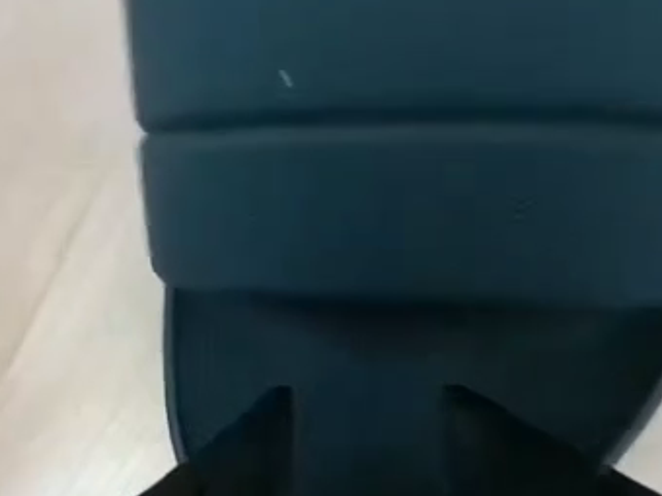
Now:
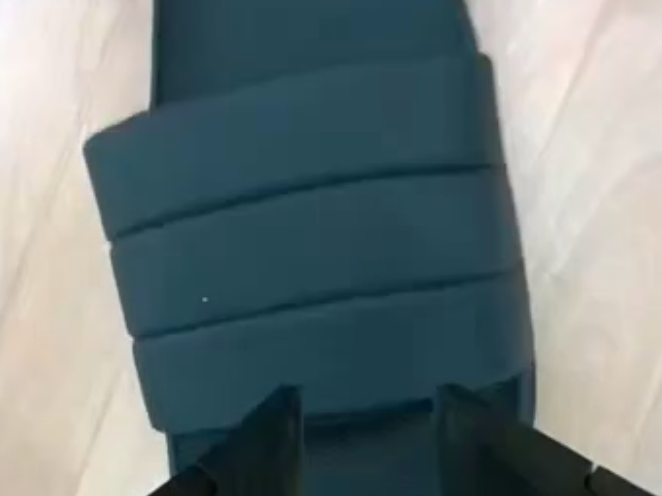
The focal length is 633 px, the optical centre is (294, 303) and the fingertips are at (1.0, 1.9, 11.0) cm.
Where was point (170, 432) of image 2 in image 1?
[172, 285]
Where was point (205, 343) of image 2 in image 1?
[253, 160]
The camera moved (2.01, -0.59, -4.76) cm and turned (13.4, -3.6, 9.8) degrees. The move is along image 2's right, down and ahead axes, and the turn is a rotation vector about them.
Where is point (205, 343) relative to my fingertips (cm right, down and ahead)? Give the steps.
Same point in image 1: (253, 160)
Lens distortion: small
Without the rotation = (253, 160) rotated by (-13.4, 3.6, -9.8) degrees = (283, 315)
Shift in x = 283 - 205 = 78 px
Pixels from centre = 283 - 294 = -11 px
Depth = (focal length · move right - pixels from centre · move ahead) / shift = (633 · 2.01 - (-11) · (-4.76)) / 78 = (1272.33 - 52.36) / 78 = 1219.97 / 78 = 15.6 cm
Right of the camera = (x - centre x) · depth / focal length = (205 - 294) · 15.6 / 633 = -2.2 cm
Down from the camera = (y - centre y) · depth / focal length = (343 - 303) · 15.6 / 633 = 1.0 cm
Offset = (right, down, depth) - fingertips = (-2.2, 1.0, 15.6) - (1.0, 1.9, 11.0) = (-3.2, -0.9, 4.6) cm
Is that point where the fingertips would close? no
